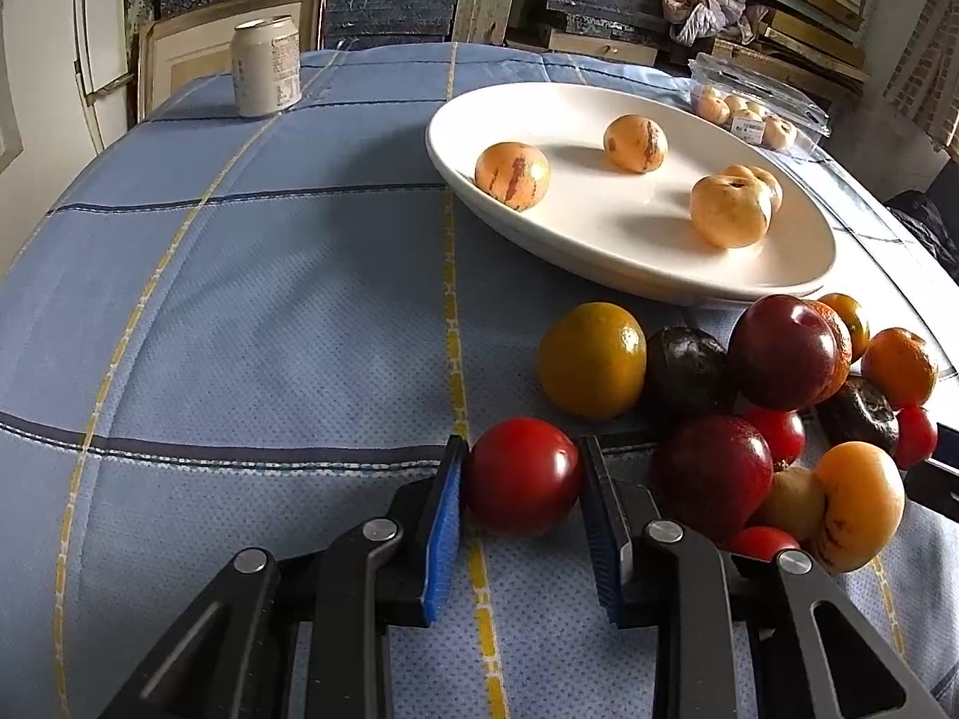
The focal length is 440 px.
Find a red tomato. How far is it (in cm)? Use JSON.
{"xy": [524, 476], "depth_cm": 10.4}
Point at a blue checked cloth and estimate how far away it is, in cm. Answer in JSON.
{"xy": [238, 316], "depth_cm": 15.7}
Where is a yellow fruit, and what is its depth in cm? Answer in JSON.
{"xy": [591, 360], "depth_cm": 13.0}
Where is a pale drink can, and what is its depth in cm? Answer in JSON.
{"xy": [265, 66], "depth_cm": 26.4}
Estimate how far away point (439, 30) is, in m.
1.047
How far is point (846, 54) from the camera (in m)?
1.016
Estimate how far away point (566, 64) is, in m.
0.478
